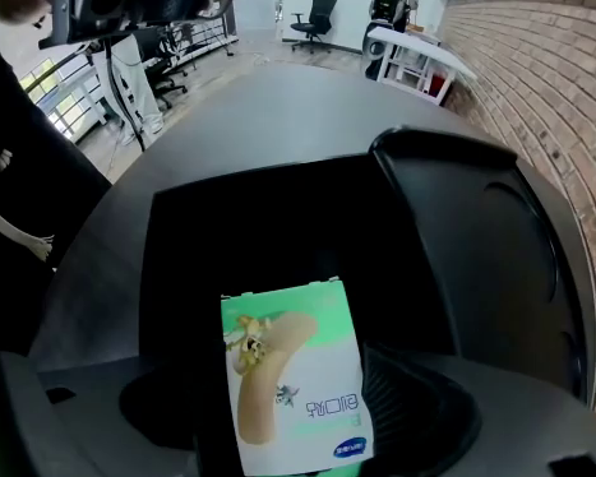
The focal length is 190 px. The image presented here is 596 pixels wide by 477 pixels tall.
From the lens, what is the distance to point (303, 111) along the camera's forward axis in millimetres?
229

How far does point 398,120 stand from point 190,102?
217.3 cm

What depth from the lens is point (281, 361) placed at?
0.08 metres

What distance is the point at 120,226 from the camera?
14.9cm

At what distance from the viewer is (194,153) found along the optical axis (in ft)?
0.62

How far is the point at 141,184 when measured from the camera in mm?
171

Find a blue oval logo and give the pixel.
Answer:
[352, 448]

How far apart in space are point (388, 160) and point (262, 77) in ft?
1.08

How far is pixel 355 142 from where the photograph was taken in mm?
205

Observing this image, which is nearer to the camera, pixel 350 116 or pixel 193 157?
pixel 193 157

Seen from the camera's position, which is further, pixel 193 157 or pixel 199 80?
pixel 199 80

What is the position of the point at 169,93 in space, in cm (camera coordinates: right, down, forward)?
(-149.0, -171.6, 170.1)

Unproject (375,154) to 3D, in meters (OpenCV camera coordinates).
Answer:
(0.042, -0.045, 0.096)

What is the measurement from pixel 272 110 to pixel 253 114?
0.085 ft

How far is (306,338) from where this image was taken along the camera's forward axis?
89 mm

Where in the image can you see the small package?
(292, 384)

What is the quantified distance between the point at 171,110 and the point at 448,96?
8.107ft

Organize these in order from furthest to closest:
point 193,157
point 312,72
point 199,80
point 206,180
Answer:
point 199,80 > point 312,72 > point 193,157 > point 206,180

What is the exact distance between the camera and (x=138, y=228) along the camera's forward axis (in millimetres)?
148
